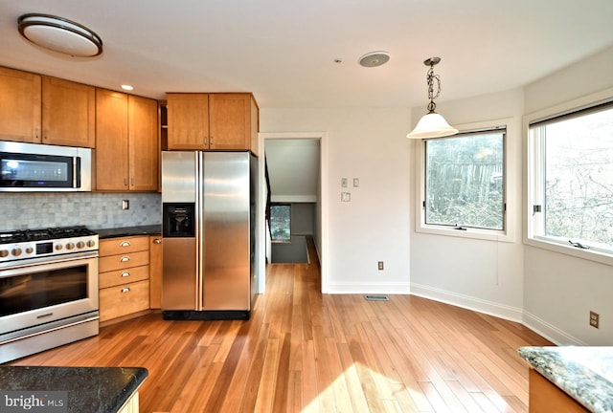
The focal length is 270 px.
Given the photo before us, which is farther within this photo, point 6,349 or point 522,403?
point 6,349

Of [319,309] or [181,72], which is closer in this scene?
[181,72]

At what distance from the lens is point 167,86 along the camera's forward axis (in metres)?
2.82

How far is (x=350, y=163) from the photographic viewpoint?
3650 millimetres

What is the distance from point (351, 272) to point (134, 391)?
10.4 feet

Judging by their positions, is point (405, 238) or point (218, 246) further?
point (405, 238)

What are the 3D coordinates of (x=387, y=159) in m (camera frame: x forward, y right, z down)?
(3.62, 1.09, -0.64)

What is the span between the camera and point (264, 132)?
11.9ft

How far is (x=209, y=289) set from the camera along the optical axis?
289 centimetres

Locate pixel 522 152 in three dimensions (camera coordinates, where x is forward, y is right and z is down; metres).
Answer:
(2.82, 2.26, -0.57)

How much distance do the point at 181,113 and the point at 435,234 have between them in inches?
131

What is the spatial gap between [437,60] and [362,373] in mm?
2584

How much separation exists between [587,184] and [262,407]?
3.11 meters

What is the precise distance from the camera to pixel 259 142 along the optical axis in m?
3.63

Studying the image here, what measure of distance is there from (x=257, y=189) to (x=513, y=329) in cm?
319

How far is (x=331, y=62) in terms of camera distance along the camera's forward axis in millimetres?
2316

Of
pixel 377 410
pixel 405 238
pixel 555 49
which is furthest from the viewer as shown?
pixel 405 238

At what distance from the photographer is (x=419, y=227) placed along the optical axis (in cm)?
353

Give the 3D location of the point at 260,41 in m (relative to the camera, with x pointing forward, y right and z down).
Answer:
(2.00, -0.35, -1.23)

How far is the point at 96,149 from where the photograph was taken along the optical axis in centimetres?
283

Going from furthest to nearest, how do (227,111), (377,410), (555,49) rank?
1. (227,111)
2. (555,49)
3. (377,410)

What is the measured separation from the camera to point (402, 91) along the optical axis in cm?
297

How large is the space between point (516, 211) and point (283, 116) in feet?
9.65
